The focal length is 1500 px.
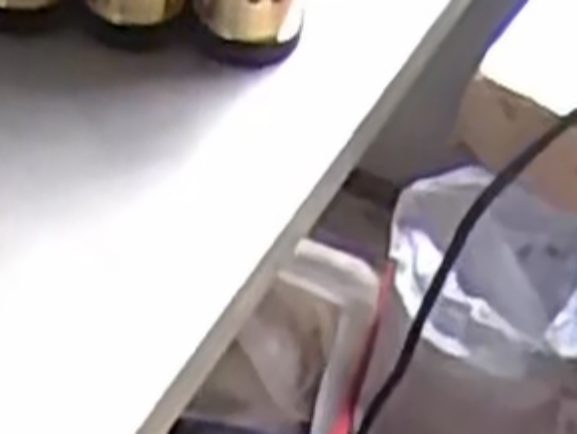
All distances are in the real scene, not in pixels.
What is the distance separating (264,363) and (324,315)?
0.219ft

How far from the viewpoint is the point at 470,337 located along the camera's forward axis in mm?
1083

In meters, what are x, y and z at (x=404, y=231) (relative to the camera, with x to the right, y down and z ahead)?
(0.087, 0.010, 1.146)

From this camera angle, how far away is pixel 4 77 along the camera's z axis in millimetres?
559

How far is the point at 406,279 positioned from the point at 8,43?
24.31 inches

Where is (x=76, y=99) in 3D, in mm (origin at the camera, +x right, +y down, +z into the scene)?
(-79, -44, 558)

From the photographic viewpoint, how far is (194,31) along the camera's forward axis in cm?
58.2

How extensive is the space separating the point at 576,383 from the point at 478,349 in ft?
0.53

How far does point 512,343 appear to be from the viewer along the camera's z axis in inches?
41.05

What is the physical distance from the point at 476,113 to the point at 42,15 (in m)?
0.18

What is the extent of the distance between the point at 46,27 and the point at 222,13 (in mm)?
70

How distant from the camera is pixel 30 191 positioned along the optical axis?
1.751ft

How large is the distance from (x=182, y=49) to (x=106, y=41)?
0.099 ft

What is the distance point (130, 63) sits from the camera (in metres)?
0.58

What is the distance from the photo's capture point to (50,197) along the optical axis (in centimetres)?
53.6

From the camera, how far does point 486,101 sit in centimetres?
60.4

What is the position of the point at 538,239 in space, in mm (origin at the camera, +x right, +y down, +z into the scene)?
(185, 16, 1143)

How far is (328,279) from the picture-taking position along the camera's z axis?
1.26 meters
